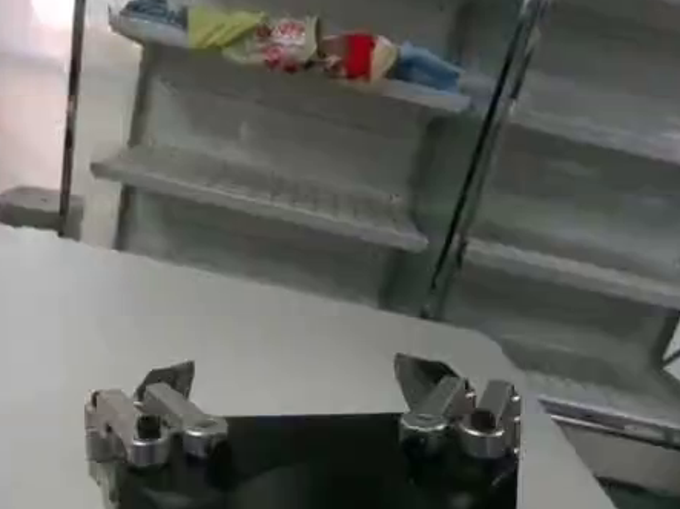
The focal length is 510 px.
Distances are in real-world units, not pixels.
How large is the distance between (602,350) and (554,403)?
0.982ft

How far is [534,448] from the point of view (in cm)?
46.4

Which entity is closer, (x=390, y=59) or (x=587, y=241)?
(x=390, y=59)

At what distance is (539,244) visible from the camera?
150.2 centimetres

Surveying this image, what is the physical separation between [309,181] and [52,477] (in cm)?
141.2

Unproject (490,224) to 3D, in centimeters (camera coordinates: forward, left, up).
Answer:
(143.6, -40.4, 8.1)

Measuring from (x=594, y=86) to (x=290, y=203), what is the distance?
2.676 feet

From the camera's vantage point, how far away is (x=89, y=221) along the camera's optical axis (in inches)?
52.54

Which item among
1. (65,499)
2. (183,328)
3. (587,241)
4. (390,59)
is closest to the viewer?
(65,499)

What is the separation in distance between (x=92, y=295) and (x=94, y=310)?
3.2 centimetres

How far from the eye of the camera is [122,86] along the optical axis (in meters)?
1.362

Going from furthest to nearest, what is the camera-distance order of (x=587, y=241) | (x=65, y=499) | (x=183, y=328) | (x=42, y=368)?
(x=587, y=241), (x=183, y=328), (x=42, y=368), (x=65, y=499)

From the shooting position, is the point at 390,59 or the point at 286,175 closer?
the point at 390,59

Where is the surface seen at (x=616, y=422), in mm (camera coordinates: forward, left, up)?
(1422, -732, -449)

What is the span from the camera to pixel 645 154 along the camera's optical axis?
4.284 ft

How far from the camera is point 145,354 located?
431mm

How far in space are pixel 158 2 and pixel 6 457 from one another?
4.021ft

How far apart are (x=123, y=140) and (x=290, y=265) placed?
658mm

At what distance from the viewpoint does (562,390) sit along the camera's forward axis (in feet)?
4.751

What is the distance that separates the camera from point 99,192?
1343mm

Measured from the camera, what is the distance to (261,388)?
1.417 feet

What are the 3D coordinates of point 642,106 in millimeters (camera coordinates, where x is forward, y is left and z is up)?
(1377, -763, 375)

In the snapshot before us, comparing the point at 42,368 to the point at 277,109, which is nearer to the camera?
the point at 42,368
